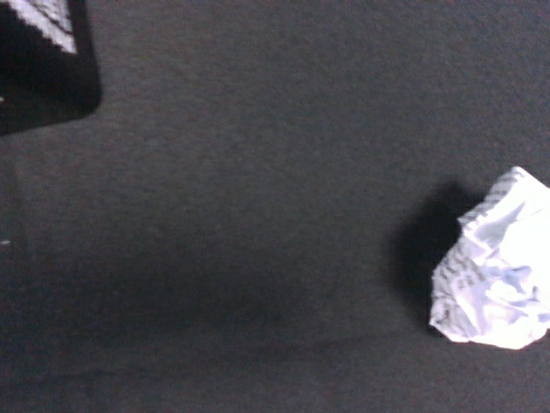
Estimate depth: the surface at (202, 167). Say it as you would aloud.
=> twenty-one centimetres
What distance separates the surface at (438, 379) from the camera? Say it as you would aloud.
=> twenty-one centimetres
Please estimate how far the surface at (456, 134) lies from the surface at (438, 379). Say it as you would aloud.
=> ten centimetres
